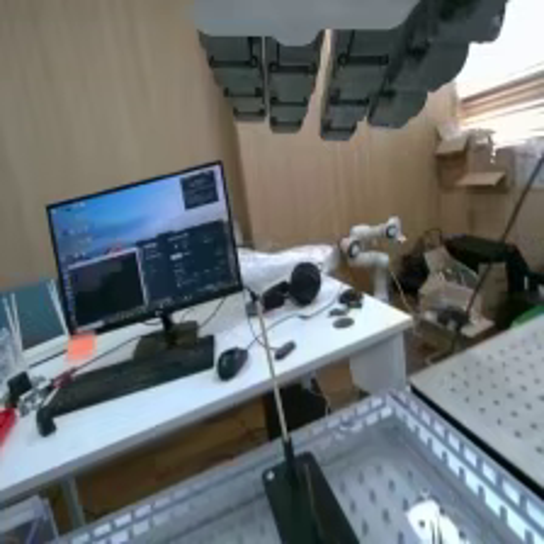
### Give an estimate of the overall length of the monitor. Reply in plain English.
A ruler laid along the monitor would read about 520 millimetres.

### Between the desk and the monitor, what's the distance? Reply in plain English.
The distance separating the desk and the monitor is roughly 448 millimetres.

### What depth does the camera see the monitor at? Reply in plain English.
The monitor sits 1013 millimetres from the camera.

